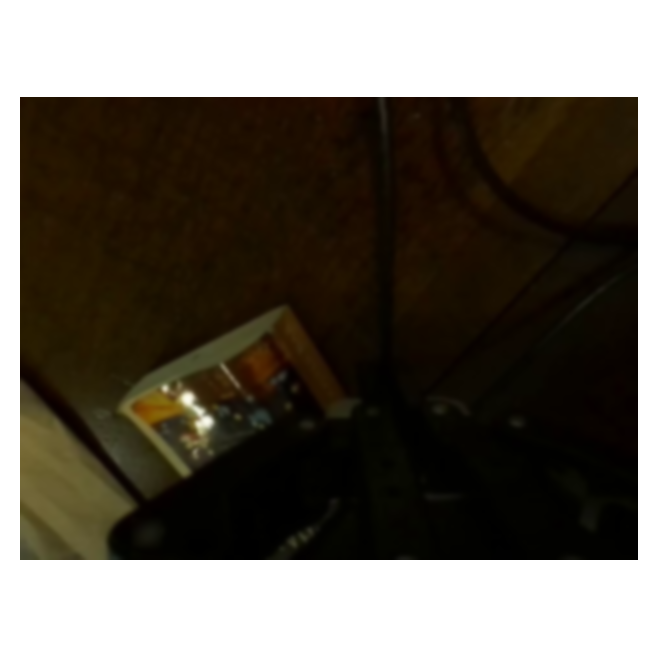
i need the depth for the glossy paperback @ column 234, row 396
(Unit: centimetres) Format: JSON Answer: {"value_cm": 23.3}
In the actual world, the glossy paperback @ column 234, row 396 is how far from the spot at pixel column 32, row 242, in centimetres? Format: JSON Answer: {"value_cm": 14.2}
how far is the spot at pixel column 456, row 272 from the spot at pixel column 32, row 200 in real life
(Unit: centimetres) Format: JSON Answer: {"value_cm": 22.0}
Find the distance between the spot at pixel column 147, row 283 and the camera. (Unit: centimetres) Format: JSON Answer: {"value_cm": 25.4}
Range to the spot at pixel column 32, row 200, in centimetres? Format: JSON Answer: {"value_cm": 23.8}
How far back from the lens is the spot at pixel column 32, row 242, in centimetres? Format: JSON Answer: {"value_cm": 25.0}
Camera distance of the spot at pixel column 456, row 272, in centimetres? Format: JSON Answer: {"value_cm": 23.3}
